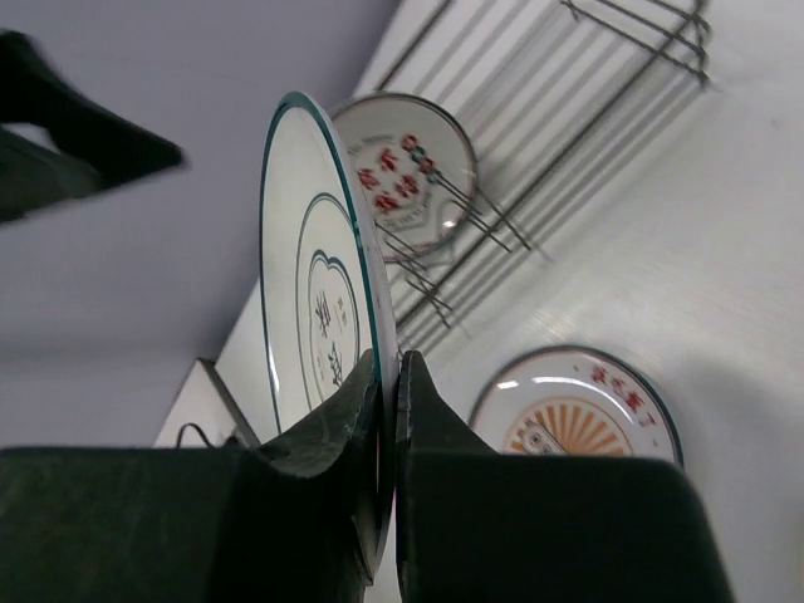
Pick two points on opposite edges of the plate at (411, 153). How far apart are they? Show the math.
Real size ≈ 15.7 cm
Edges: (388, 93), (442, 241)
Apparent size = √((442 − 388)² + (241 − 93)²) = 158 px
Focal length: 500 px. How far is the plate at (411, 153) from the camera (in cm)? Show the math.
Distance from the camera = focal length × real size ÷ apparent size = 500 × 15.7 ÷ 158 = 49.7 cm
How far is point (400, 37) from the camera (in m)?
0.721
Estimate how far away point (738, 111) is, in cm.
37.8
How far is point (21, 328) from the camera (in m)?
0.674
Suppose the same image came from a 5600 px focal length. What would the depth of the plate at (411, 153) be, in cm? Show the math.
Distance from the camera = focal length × real size ÷ apparent size = 5600 × 15.7 ÷ 158 = 556.5 cm
